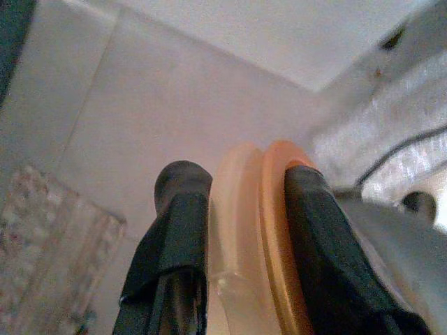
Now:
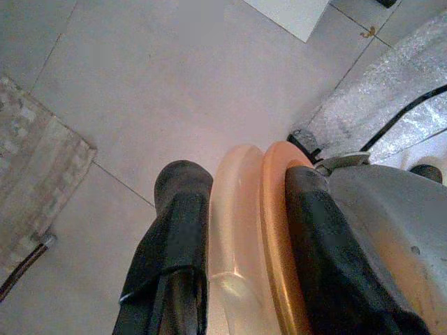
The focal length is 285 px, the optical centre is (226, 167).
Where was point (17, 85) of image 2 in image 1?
[41, 172]
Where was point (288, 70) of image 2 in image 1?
[304, 121]
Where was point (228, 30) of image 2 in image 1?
[239, 93]
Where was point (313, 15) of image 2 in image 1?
[325, 76]
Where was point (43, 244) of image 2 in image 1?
[83, 327]
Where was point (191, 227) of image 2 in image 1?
on the gripper
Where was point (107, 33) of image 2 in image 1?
[122, 113]
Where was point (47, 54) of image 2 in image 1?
[67, 140]
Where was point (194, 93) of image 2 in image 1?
[215, 155]
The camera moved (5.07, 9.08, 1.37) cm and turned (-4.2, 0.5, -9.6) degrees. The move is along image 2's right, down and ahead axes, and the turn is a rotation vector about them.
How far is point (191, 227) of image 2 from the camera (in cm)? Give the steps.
Match in image 1: it moves with the camera, so can't triangulate
Depth by eye ≈ 6.4 cm
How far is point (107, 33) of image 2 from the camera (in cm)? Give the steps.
Match in image 1: (122, 113)
Lens distortion: small
Corrected for the turn = (122, 113) rotated by (4.2, -0.5, 9.6) degrees = (130, 74)
Disparity in y = 74 − 33 = 41 px
Pixels from centre = 74 − 167 = -93 px
Depth = (focal length × move down − pixels from centre × move ahead) ÷ disparity = (285 × 9.08 − (-93) × 1.37) ÷ 41 = (2587.8 − (-127.41)) ÷ 41 = 2715.21 ÷ 41 = 66.2 cm
